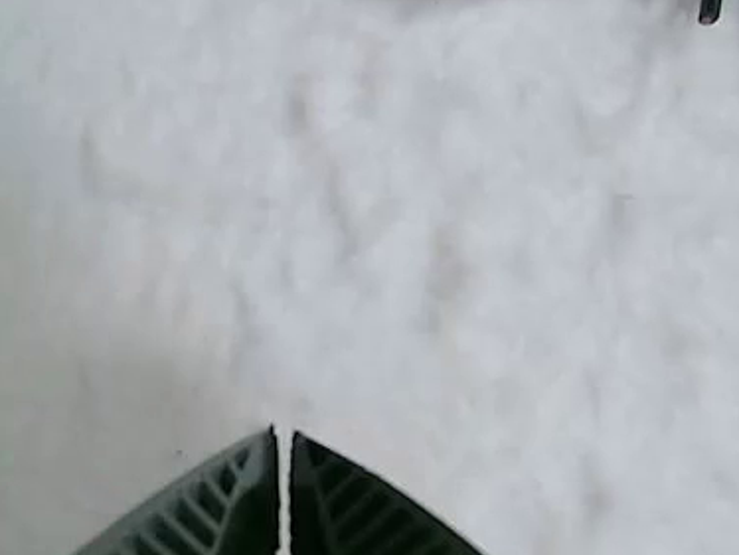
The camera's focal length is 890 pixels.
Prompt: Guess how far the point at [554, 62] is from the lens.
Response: 19.5 cm

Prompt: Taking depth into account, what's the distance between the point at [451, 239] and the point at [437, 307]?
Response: 1.5 cm

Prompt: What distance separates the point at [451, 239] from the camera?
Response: 18.7 cm

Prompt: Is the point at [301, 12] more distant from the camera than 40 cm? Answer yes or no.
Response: no

